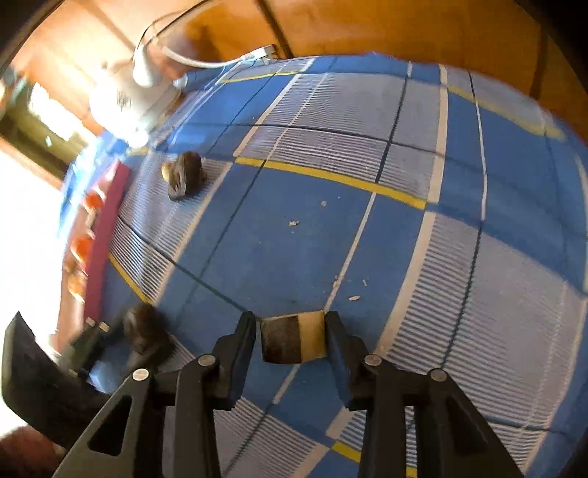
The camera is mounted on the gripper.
Prompt: I need to know which is nearer the camera, pixel (186, 163) or pixel (293, 307).
Response: pixel (293, 307)

Prompt: How far does pixel (113, 285) lie from the point of view of this shot?
Response: about 19.9 centimeters

Prompt: How far into the scene is pixel (126, 293), counting from the camera?
Response: about 18.6 centimeters

